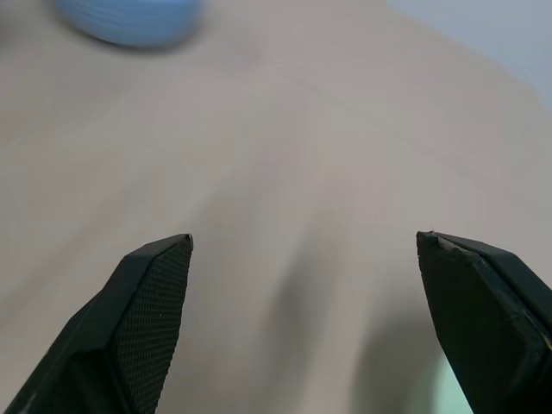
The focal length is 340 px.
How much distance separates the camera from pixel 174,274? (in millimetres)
88 millimetres
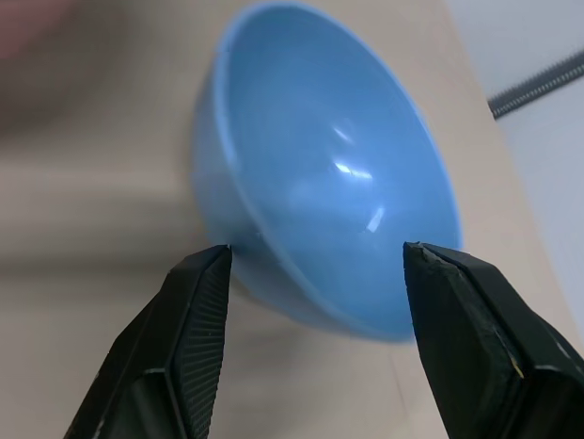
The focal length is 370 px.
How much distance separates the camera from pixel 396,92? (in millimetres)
200 millimetres
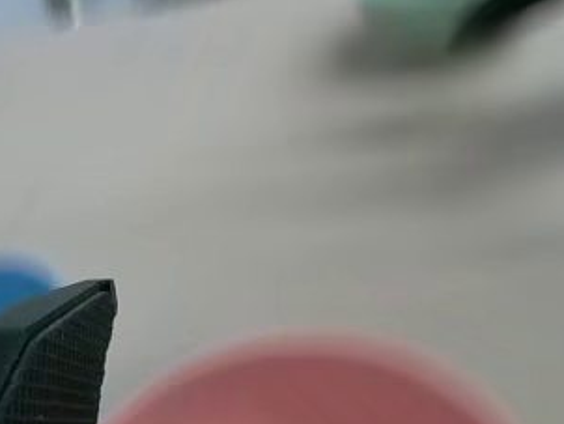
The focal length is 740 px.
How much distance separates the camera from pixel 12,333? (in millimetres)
76 millimetres
